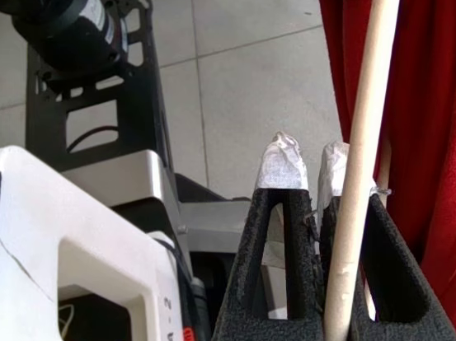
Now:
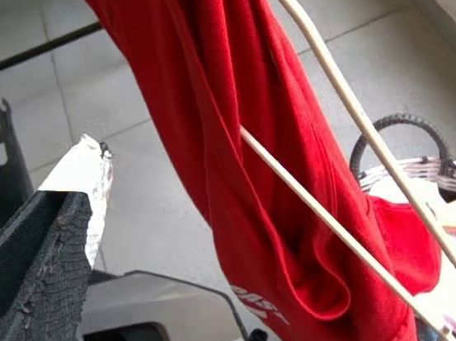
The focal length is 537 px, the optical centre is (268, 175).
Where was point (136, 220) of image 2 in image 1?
[246, 140]
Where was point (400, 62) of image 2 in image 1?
out of view
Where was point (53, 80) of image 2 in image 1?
out of view
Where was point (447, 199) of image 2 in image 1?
out of view
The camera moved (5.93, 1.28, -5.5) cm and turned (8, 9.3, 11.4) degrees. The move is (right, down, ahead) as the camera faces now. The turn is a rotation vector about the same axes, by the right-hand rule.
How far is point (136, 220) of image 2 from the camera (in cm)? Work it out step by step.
Same point in image 1: (246, 140)
Lens distortion: small
Without the rotation = (246, 140) rotated by (-8, -9.3, -11.4) degrees = (159, 229)
Shift in x = 159 - 136 = 23 px
Pixels from centre = 159 - 268 = -109 px
Depth = (focal length * move right - pixels from centre * move ahead) / shift = (537 * 5.93 - (-109) * (-5.5)) / 23 = (3184.41 - 599.5) / 23 = 2584.91 / 23 = 112.4 cm
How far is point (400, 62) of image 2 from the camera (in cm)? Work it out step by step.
Same point in image 1: out of view, so can't triangulate
Estimated depth ~ 119.0 cm
